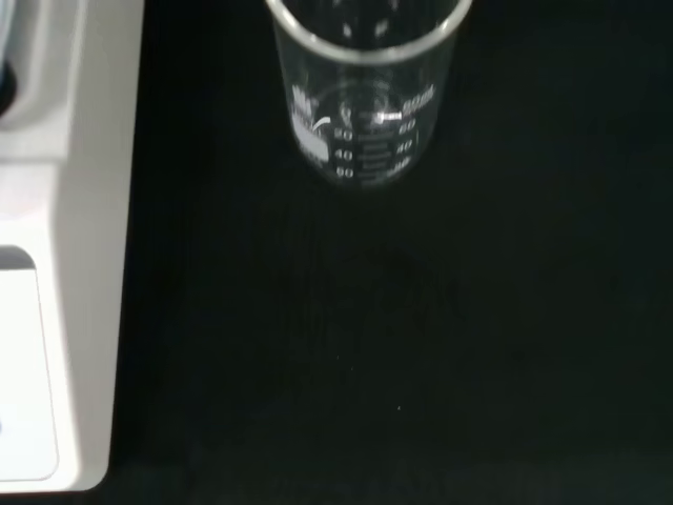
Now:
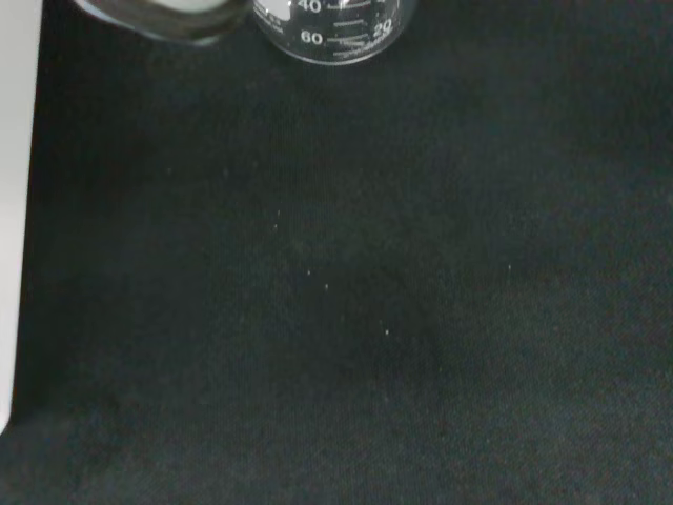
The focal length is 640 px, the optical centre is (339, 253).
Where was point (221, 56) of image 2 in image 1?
[273, 173]
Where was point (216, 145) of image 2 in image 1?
[267, 248]
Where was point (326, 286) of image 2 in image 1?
[352, 368]
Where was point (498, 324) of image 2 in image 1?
[490, 405]
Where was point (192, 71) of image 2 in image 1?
[250, 185]
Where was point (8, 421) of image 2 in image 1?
[108, 468]
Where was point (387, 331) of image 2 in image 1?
[399, 407]
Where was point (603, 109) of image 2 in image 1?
[584, 224]
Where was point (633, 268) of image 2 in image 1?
[603, 361]
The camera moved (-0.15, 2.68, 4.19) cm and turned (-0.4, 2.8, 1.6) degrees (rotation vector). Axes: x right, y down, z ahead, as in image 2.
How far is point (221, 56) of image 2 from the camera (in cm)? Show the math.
In image 1: (273, 173)
Lens distortion: small
Without the rotation = (273, 173) rotated by (0.4, -2.8, -1.6) degrees = (239, 170)
Disparity in y = 170 - 56 = 114 px
Pixels from centre = 170 - 253 = -83 px
Depth = (focal length × move down - pixels from centre × move ahead) / disparity = (640 × 2.68 - (-83) × 4.19) / 114 = (1715.2 - (-347.77)) / 114 = 2062.97 / 114 = 18.1 cm
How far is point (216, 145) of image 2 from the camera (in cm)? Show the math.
In image 1: (267, 248)
Lens distortion: small
Without the rotation = (267, 248) rotated by (0.4, -2.8, -1.6) degrees = (235, 246)
Disparity in y = 246 - 145 = 101 px
Pixels from centre = 246 - 253 = -7 px
Depth = (focal length × move down - pixels from centre × move ahead) / disparity = (640 × 2.68 - (-7) × 4.19) / 101 = (1715.2 - (-29.33)) / 101 = 1744.53 / 101 = 17.3 cm
